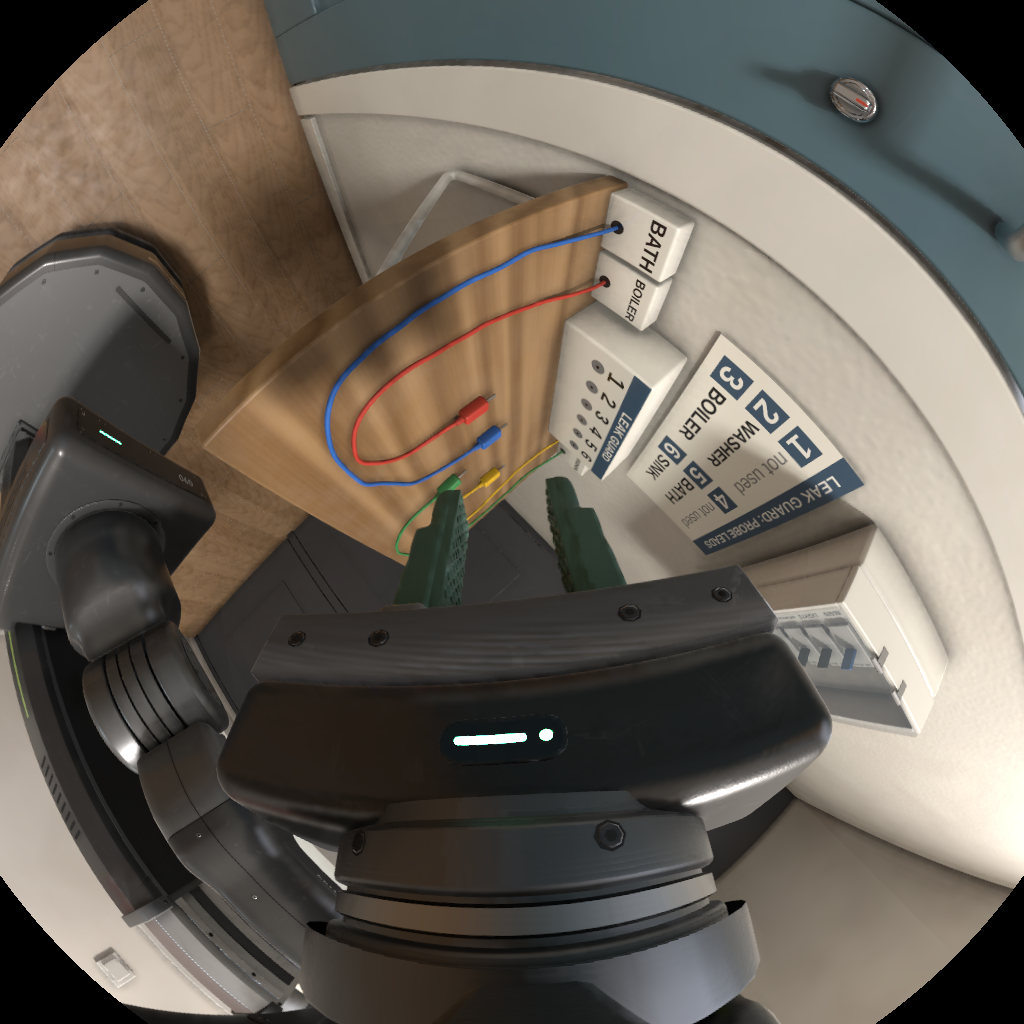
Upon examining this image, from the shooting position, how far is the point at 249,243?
57.3 centimetres

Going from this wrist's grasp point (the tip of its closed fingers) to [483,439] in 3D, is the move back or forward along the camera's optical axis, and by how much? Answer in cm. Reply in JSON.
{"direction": "forward", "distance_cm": 26.4}

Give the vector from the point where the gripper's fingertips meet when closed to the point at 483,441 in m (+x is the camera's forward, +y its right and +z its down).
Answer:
(0.263, -0.030, -0.077)

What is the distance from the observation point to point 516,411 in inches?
17.90

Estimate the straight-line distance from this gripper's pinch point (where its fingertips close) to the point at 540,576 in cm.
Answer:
137.3

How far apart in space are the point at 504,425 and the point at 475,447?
0.04 metres

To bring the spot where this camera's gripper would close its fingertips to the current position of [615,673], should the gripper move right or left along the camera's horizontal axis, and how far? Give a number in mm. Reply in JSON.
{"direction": "right", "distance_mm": 20}

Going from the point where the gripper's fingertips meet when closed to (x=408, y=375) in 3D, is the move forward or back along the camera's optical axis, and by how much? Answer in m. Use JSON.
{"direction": "forward", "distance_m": 0.097}

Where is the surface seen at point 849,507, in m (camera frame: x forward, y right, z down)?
(0.279, 0.346, -0.005)

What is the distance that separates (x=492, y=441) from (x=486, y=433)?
12 millimetres

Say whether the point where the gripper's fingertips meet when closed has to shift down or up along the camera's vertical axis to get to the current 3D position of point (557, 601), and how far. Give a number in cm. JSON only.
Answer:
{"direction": "down", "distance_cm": 2.2}

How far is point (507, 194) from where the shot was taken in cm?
32.1

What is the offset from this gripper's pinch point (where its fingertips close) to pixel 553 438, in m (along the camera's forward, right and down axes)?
(0.492, 0.076, -0.126)

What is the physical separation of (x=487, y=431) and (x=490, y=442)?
0.01m

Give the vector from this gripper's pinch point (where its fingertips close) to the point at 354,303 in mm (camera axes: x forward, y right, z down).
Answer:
(20, -89, -117)

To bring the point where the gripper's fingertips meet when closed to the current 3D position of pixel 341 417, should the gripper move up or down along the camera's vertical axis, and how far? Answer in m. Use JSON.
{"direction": "up", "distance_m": 0.062}

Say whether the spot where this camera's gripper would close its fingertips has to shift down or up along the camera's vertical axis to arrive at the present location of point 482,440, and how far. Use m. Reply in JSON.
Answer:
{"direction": "up", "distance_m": 0.078}

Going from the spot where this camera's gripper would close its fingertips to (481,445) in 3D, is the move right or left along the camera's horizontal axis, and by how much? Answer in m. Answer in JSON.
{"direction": "left", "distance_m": 0.032}

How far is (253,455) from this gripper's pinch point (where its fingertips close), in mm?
167

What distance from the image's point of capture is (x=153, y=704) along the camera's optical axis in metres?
0.17
